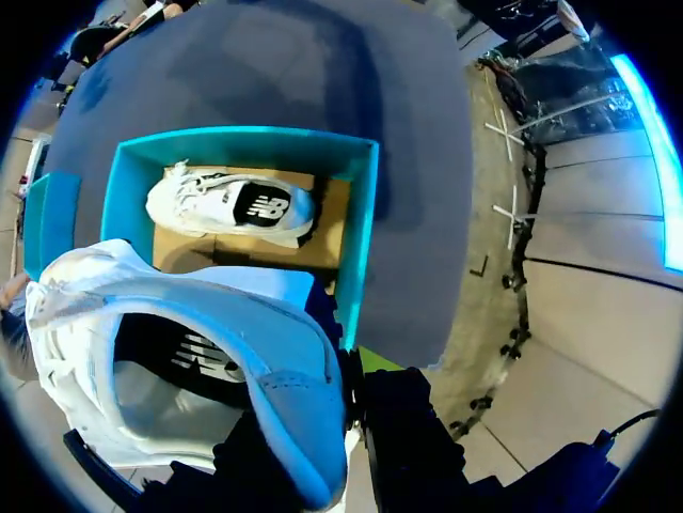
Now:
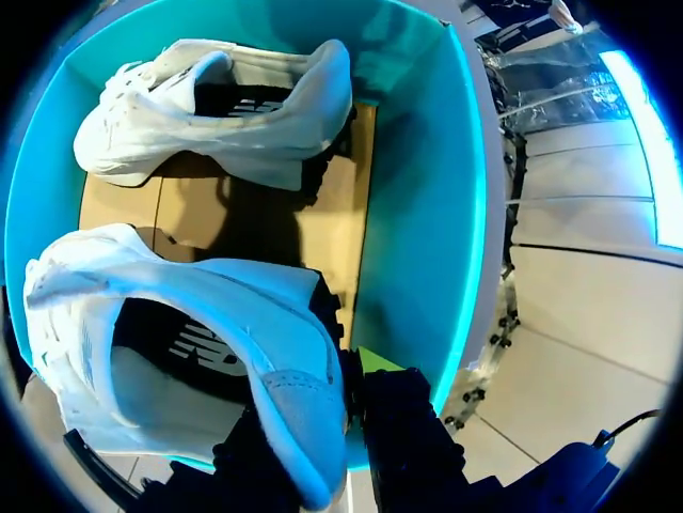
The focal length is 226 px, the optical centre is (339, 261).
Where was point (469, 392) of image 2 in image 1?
[476, 400]
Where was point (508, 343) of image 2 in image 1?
[518, 354]
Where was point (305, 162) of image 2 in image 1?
[298, 238]
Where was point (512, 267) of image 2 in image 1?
[525, 281]
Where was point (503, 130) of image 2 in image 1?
[523, 142]
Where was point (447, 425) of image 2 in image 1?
[451, 429]
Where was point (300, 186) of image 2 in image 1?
[297, 246]
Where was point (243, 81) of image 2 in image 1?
[261, 184]
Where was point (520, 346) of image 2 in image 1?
[528, 358]
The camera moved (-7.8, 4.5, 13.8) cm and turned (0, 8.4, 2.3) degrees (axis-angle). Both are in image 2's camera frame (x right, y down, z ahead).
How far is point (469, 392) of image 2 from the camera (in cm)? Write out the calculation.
In image 1: (476, 400)
Lens distortion: too large to triangulate
Depth ≈ 140.4 cm
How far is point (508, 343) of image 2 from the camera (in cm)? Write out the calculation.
In image 1: (518, 354)
Lens distortion: too large to triangulate
Depth ≈ 134.1 cm
